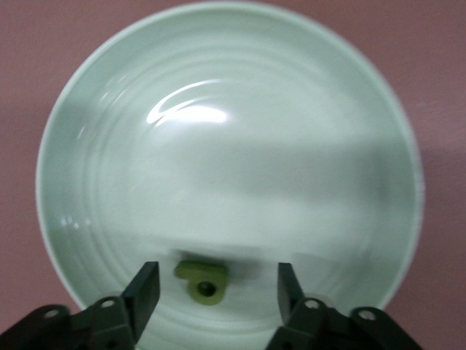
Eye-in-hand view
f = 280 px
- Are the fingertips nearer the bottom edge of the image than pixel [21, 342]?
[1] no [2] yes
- 1
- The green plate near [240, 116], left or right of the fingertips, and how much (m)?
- 0.013 metres to the right.
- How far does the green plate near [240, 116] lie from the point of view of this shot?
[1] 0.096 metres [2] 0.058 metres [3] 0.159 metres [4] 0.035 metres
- 3
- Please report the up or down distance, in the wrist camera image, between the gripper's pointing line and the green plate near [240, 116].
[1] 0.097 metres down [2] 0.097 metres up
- 2
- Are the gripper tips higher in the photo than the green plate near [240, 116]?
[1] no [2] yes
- 1
